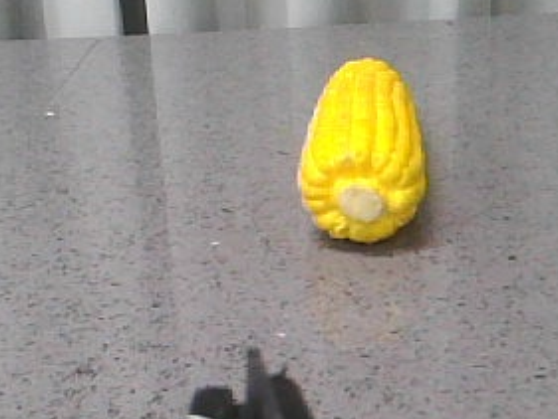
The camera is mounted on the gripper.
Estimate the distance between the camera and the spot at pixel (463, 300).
The spot at pixel (463, 300) sits 13.9 in from the camera.
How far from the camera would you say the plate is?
The camera can't see the plate from here.
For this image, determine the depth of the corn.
The estimated depth of the corn from the camera is 14.8 in.
